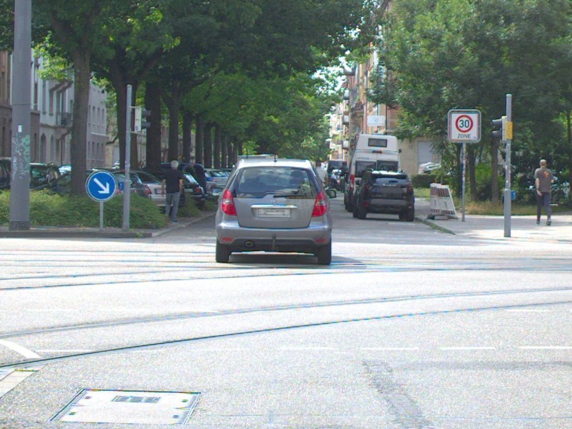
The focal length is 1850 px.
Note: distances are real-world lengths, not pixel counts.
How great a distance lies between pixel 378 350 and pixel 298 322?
2413mm

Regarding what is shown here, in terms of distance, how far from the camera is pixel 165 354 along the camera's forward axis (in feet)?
47.6

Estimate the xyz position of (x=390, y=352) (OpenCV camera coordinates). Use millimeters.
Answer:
(843, 1108, 14967)

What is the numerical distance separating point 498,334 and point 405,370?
10.2ft

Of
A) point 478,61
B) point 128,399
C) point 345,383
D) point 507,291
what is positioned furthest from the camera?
point 478,61

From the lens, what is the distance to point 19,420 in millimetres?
10810

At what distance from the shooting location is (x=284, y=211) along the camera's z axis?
88.8 ft

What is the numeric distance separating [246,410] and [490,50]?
62868mm

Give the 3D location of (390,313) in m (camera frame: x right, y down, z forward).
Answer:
(1.05, 0.99, 18.60)

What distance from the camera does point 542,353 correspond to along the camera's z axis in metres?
15.4

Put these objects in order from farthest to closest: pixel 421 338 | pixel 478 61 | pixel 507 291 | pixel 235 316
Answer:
pixel 478 61 → pixel 507 291 → pixel 235 316 → pixel 421 338

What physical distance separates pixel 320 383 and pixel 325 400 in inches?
29.4

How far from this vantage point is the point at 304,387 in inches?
497

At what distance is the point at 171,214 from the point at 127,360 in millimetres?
32761

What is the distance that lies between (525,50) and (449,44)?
13.2ft

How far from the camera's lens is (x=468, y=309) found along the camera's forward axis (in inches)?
758

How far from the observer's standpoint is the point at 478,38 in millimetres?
71352

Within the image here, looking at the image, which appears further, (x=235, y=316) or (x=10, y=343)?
(x=235, y=316)

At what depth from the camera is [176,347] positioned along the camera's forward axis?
1499cm

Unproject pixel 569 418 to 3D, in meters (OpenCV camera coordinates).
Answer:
(1.75, 1.25, 11.41)

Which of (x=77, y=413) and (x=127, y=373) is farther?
(x=127, y=373)

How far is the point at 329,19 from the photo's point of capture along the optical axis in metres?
57.0

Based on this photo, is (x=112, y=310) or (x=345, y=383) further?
(x=112, y=310)
